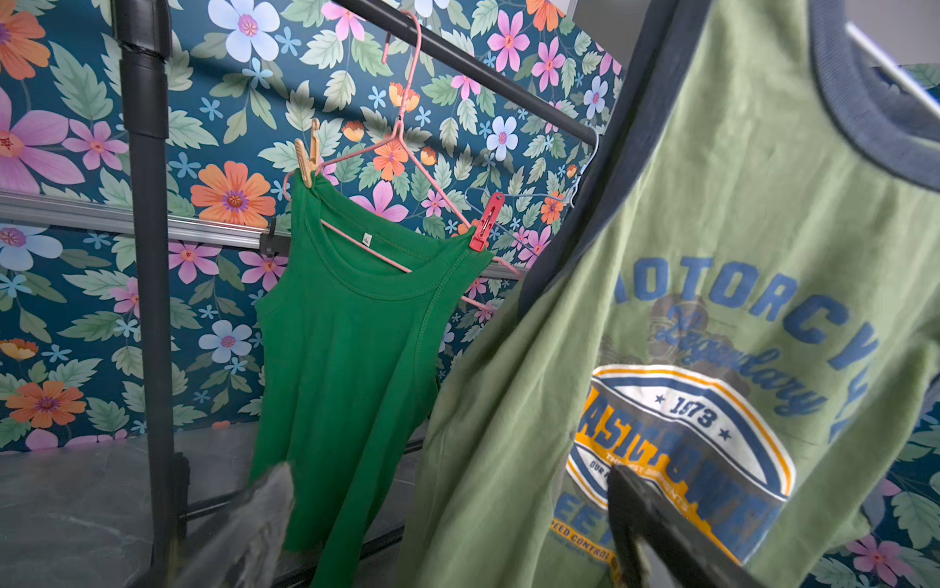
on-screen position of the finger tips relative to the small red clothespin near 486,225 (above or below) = below
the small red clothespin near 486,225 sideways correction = right by 1.2 inches
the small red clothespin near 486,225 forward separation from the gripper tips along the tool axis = 10.1 inches
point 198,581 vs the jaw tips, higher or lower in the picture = lower
